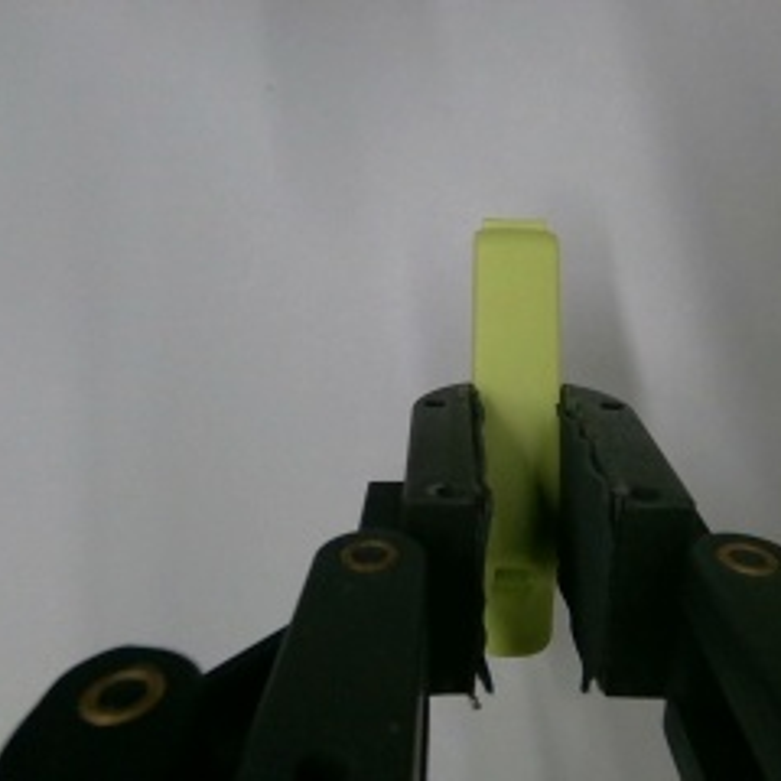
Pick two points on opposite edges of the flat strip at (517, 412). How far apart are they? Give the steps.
True span ≈ 5.5 cm
Opposite edges: (517, 219), (517, 655)
Apparent span = 655 - 219 = 436 px
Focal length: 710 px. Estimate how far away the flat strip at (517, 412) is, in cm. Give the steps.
Distance from the camera = focal length * true span / apparent span = 710 * 5.5 / 436 = 9.0 cm
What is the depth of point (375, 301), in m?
0.15
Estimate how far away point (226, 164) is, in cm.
16.6
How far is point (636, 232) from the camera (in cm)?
14.6
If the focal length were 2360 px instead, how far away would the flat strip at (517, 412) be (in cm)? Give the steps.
Distance from the camera = focal length * true span / apparent span = 2360 * 5.5 / 436 = 29.8 cm
